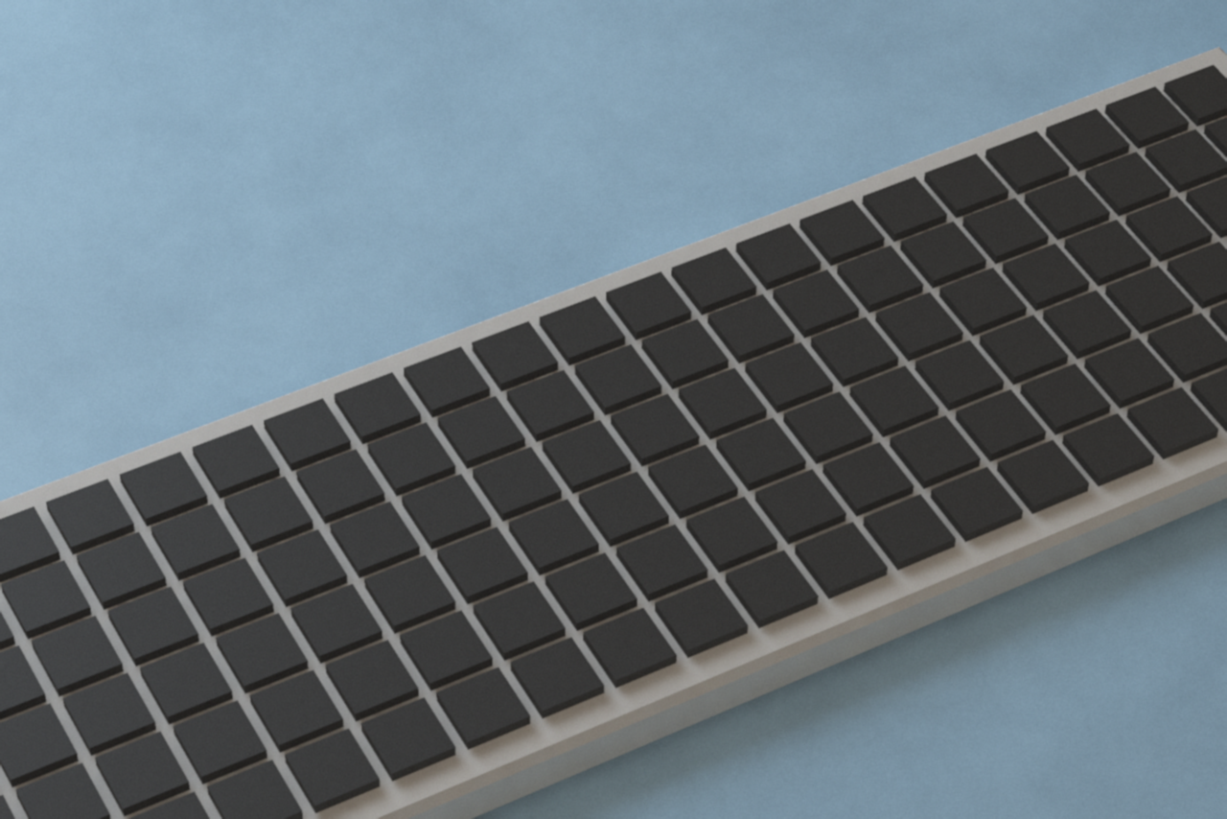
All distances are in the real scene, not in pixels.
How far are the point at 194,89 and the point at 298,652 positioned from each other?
0.707 feet

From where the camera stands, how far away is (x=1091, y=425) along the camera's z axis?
0.86 metres

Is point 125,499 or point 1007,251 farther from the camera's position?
point 1007,251

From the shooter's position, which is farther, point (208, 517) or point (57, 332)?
point (57, 332)

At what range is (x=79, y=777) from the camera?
78.2 centimetres

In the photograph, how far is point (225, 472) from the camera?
2.770 feet

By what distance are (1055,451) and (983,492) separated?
2.3 cm

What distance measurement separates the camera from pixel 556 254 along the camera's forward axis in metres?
0.92

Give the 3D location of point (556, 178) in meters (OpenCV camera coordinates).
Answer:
(-0.015, -0.062, 0.940)

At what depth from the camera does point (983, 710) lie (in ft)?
2.69

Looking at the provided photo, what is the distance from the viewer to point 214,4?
98.6 centimetres

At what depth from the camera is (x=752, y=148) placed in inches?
37.36

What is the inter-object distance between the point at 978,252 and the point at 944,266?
0.034 feet

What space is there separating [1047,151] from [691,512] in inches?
6.22

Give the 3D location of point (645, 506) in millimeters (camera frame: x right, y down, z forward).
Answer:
(8, 23, 839)

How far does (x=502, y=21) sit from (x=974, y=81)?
13.3 cm

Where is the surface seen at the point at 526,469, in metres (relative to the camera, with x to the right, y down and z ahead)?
(-0.021, 0.014, 0.846)

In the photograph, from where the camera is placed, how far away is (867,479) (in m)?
0.85

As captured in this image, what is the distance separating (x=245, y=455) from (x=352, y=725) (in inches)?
3.34

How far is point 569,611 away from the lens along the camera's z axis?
817 millimetres
